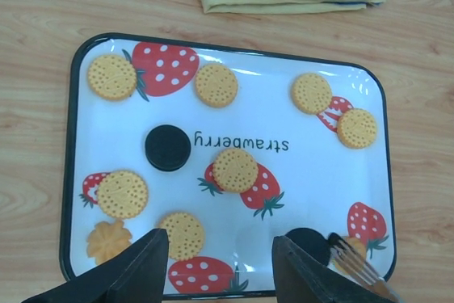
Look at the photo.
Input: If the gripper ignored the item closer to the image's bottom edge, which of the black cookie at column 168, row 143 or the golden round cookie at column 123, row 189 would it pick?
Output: the black cookie
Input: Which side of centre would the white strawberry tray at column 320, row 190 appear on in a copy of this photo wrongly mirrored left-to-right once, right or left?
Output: left
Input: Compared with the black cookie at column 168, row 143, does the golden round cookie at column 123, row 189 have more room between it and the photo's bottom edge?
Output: no
